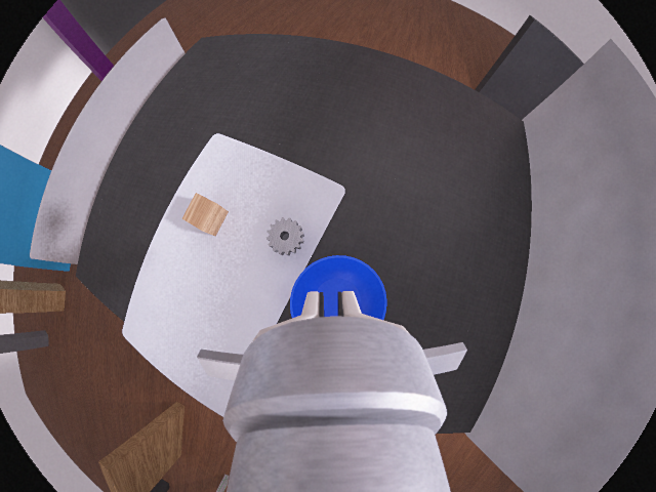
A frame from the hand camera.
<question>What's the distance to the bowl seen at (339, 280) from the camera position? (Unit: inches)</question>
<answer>Approximately 12.7 in.</answer>
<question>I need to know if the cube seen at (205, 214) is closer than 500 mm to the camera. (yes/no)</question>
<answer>yes</answer>
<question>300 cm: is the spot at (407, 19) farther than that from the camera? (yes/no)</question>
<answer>no</answer>
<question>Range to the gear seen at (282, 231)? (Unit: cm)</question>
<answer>31.4 cm, roughly.</answer>
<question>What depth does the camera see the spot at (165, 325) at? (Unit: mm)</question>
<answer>Depth: 308 mm.</answer>
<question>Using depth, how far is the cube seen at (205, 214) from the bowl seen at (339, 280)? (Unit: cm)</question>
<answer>Approximately 21.5 cm.</answer>
